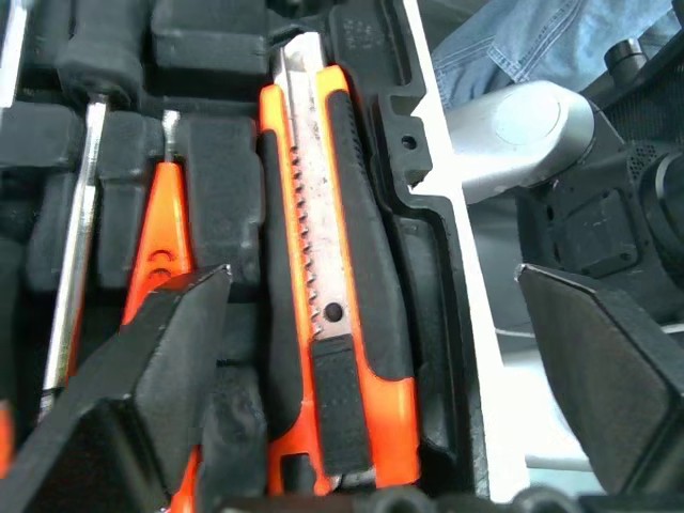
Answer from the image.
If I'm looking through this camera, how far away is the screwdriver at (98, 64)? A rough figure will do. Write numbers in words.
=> five inches
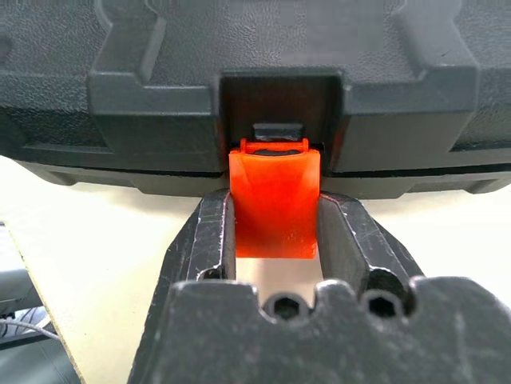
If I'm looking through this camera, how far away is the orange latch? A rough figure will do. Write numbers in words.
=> four inches
